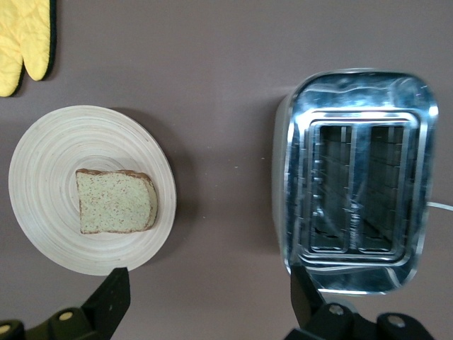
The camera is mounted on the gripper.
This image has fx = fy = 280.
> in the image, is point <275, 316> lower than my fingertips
Yes.
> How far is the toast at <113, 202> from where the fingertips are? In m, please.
0.366 m, roughly.
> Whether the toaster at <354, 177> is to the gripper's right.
yes
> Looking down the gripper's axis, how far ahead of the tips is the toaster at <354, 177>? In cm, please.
12.8 cm or so.
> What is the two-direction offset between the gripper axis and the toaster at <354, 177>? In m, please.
Move the gripper 0.145 m to the right and 0.038 m up.
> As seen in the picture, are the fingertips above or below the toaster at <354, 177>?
The fingertips appear below the toaster at <354, 177> in the picture.
